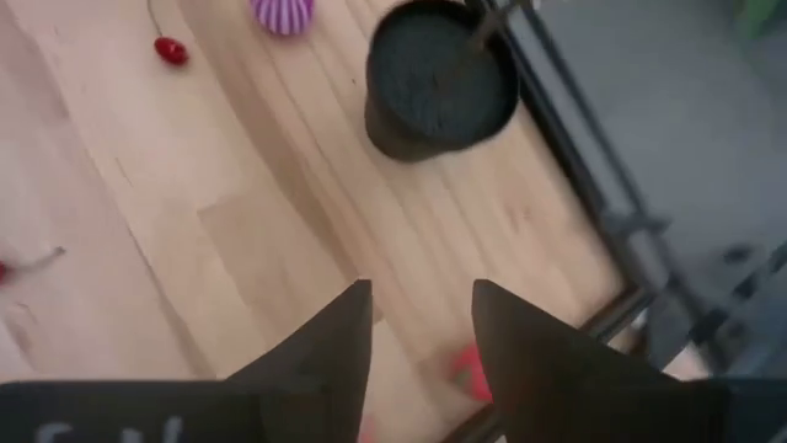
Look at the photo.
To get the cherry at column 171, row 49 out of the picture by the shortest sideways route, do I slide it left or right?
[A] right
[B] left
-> [B]
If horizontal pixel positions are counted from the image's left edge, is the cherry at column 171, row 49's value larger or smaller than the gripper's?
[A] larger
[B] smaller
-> [B]
